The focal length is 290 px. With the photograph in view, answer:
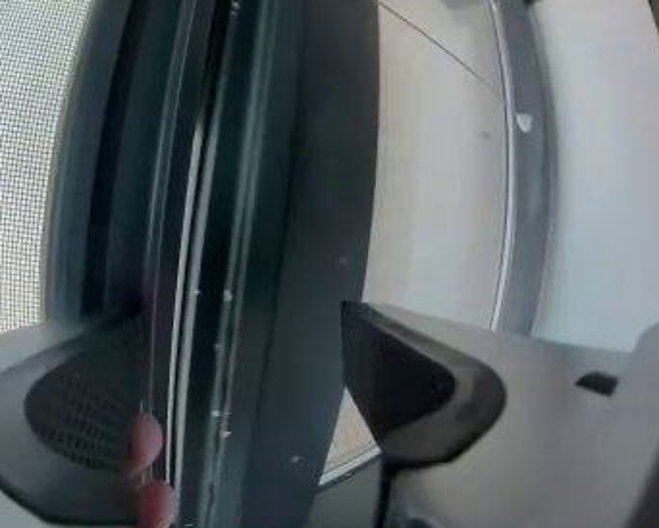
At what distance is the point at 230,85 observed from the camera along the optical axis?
10.4cm

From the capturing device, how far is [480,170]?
1.751ft

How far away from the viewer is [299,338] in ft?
0.52

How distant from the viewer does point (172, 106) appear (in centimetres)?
8.1

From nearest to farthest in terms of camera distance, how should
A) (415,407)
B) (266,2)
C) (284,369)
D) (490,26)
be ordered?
(415,407) < (266,2) < (284,369) < (490,26)

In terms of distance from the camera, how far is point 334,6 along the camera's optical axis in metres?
0.12

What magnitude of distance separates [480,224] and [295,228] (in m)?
0.51

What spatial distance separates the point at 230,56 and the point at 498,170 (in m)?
0.64

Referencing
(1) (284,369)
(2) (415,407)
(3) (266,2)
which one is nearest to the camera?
(2) (415,407)

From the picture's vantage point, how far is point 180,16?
0.234 feet

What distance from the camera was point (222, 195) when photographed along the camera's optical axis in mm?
113

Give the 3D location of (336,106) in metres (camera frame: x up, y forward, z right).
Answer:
(0.082, 0.141, 0.007)

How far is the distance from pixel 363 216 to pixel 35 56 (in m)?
0.21

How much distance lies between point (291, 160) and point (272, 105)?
0.092 feet

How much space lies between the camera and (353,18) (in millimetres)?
133

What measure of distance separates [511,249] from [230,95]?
67.2cm

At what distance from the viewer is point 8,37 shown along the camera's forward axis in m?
0.06

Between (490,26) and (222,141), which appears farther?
(490,26)

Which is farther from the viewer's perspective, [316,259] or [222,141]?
[316,259]

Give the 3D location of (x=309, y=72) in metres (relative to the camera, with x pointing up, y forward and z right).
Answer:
(0.095, 0.126, -0.006)

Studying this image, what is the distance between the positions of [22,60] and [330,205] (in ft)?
0.64

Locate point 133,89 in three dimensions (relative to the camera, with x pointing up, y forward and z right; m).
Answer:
(0.058, 0.072, -0.066)
